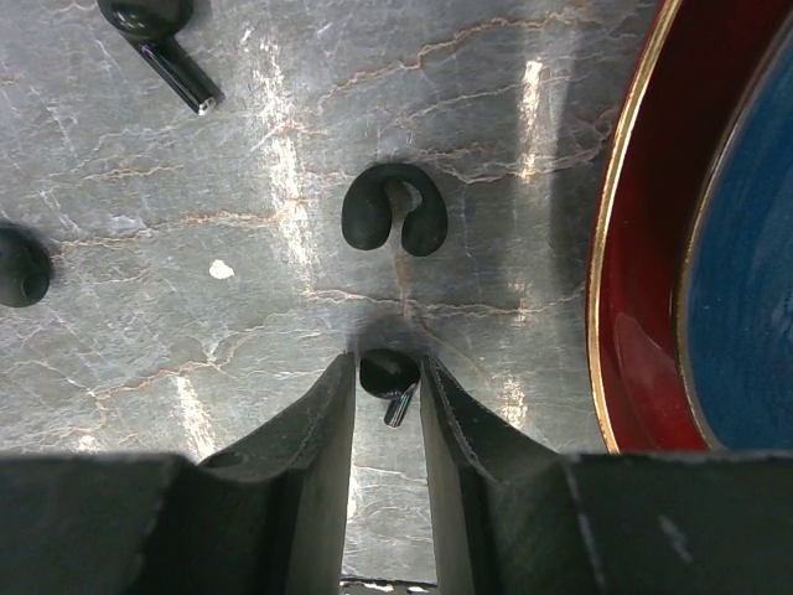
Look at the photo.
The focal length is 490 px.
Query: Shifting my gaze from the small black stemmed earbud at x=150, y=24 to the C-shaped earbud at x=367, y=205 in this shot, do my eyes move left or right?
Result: right
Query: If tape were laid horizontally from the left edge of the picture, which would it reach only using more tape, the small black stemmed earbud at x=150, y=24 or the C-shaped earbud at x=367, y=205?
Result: the C-shaped earbud
